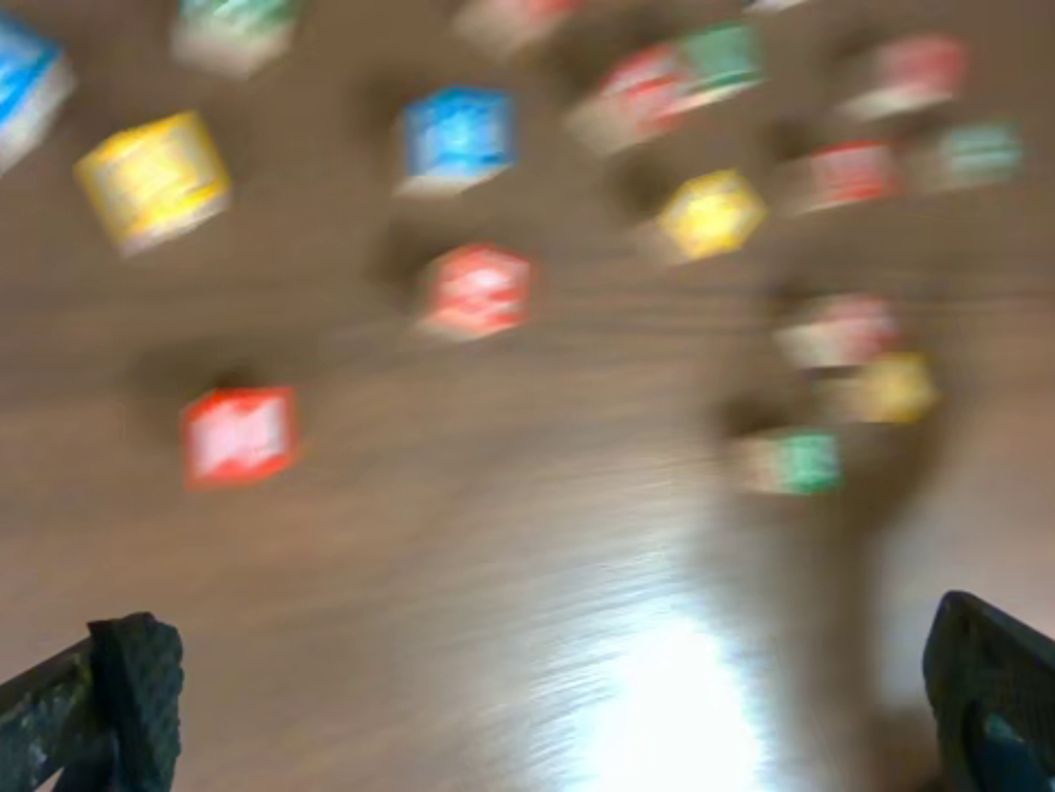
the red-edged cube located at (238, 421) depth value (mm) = 297
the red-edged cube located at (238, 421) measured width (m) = 0.042
